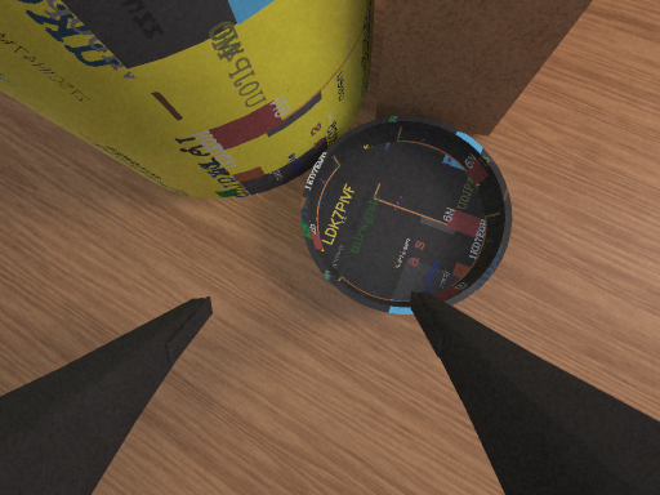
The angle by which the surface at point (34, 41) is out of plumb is 0 degrees.
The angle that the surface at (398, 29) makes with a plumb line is 0 degrees.
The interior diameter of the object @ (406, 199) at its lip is 4.2 inches.
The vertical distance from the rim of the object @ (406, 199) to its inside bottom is 0.6 inches.
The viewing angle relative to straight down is 12 degrees.
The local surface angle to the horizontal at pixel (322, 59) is 90 degrees.
